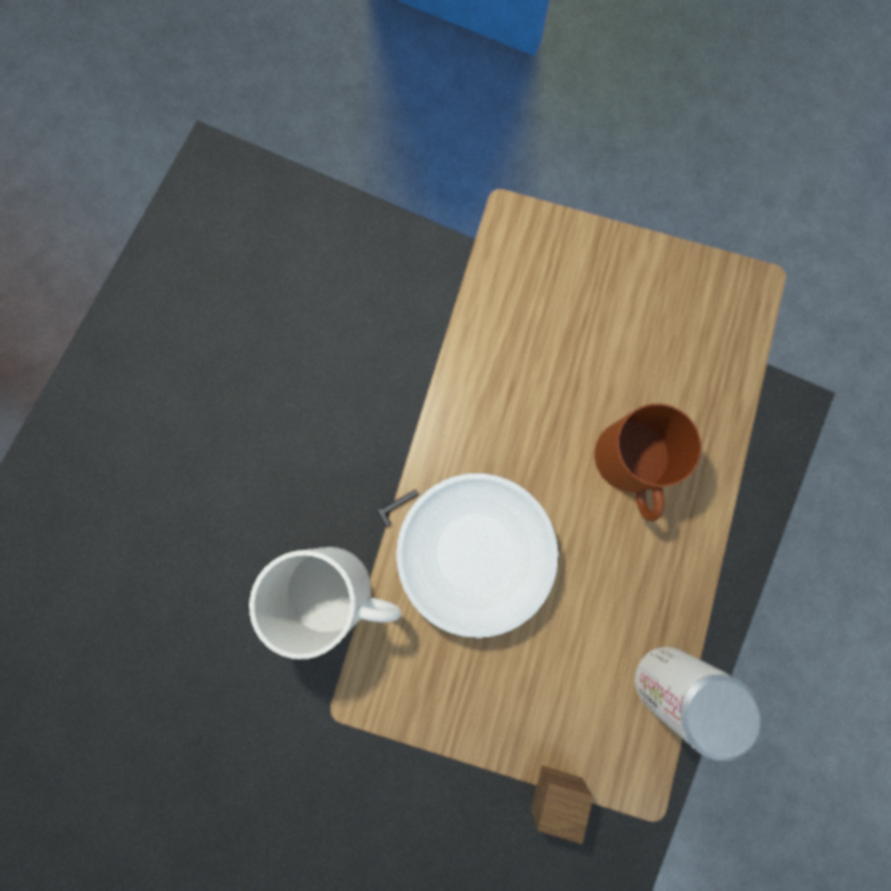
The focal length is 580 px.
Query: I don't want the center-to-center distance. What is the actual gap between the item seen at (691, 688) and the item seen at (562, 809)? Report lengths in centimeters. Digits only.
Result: 9.4
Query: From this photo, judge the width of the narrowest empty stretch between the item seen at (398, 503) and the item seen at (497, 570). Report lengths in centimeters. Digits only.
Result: 2.4
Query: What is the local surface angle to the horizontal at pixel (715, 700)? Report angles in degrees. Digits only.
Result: 0
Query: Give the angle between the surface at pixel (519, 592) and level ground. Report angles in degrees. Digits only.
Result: 44
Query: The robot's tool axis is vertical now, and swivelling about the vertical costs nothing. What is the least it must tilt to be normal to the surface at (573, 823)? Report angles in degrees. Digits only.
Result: 0
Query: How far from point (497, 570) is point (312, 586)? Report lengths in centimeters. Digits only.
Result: 19.0
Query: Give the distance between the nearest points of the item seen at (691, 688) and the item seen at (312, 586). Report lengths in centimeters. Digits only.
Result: 24.1
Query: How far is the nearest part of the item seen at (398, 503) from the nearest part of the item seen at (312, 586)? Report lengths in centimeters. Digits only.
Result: 4.3
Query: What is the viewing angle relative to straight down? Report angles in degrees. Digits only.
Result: 8
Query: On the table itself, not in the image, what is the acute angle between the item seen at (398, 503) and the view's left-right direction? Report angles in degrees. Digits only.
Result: 30
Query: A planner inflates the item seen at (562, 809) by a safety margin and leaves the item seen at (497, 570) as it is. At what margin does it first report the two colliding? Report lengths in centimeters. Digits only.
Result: 13.9
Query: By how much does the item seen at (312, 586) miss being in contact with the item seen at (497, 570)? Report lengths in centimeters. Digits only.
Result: 1.4
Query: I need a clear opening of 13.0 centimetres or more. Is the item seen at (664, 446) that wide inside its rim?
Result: nope
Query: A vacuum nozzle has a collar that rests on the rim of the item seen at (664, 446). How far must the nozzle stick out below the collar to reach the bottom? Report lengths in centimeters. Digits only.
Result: 7.9
